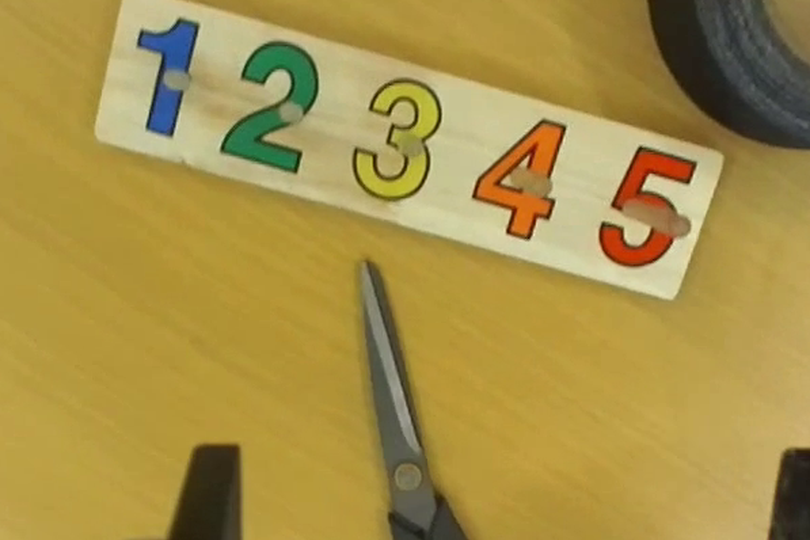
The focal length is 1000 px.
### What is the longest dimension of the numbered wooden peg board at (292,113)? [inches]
8.5 in

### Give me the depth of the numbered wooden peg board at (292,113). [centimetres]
34.8 cm

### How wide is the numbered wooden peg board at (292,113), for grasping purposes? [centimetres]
5.3 cm

